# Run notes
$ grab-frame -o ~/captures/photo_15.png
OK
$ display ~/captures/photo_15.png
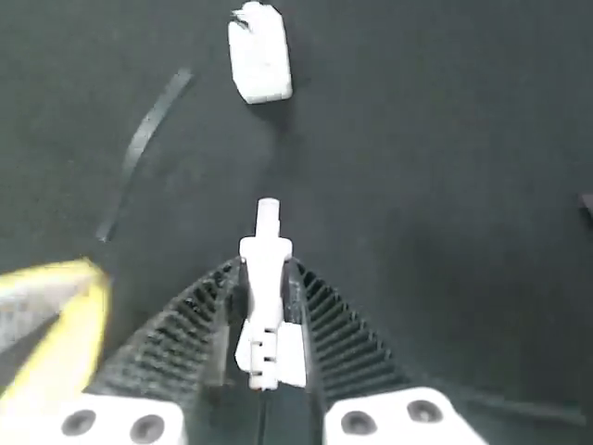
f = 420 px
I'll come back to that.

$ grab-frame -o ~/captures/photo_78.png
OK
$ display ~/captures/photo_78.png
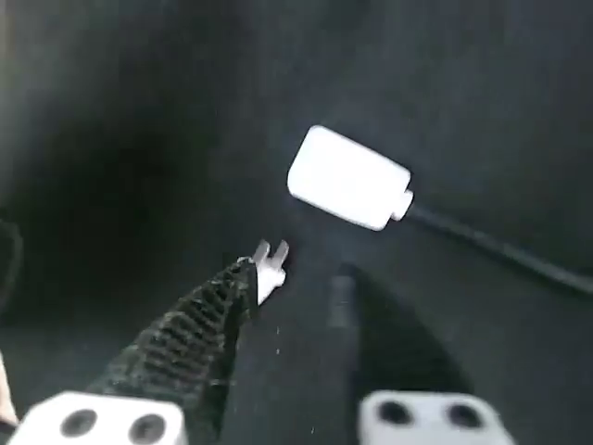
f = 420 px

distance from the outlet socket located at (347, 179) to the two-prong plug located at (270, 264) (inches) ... 2.3
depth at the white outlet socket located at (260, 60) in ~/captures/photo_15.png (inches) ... 9.0
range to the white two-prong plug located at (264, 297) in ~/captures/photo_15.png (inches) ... 4.8
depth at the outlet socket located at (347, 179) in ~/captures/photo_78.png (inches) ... 7.1
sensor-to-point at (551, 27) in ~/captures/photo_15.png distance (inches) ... 9.4
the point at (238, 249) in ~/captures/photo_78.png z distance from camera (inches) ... 8.1
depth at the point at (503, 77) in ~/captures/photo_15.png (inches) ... 9.4
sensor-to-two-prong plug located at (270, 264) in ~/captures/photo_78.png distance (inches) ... 8.1
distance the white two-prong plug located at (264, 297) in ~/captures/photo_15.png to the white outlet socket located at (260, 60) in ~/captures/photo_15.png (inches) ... 6.0
